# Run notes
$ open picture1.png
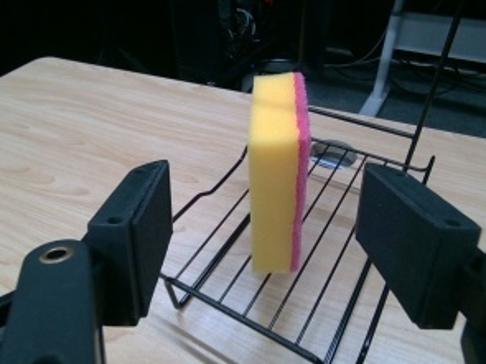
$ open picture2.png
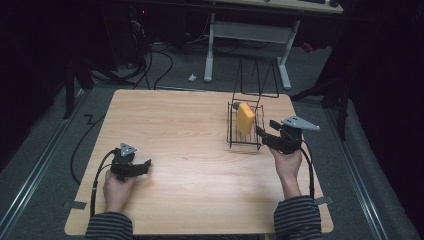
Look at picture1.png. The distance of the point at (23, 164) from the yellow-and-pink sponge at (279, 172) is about 14 inches.
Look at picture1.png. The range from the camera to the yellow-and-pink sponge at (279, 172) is 7 inches.
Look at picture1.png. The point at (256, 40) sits 70 inches from the camera.
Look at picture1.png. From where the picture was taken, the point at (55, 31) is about 47 inches away.
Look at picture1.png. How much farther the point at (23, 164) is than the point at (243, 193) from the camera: 2 inches.
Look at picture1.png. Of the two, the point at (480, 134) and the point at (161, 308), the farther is the point at (480, 134).
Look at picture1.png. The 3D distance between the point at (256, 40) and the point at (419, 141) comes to 61 inches.
